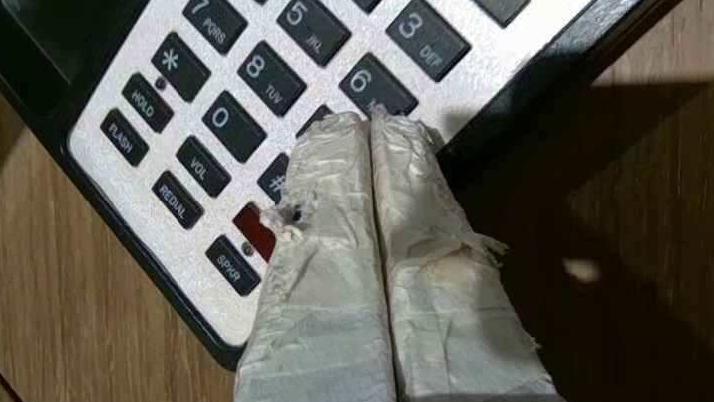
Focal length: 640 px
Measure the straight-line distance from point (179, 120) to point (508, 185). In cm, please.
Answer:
Approximately 8.4 cm.
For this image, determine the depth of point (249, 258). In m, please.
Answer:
Approximately 0.154 m.
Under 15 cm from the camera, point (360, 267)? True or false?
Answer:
True.
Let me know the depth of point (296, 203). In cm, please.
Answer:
Approximately 9.7 cm.
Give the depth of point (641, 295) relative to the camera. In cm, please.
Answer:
Approximately 16.2 cm.
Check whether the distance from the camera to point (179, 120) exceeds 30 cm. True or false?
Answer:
False.
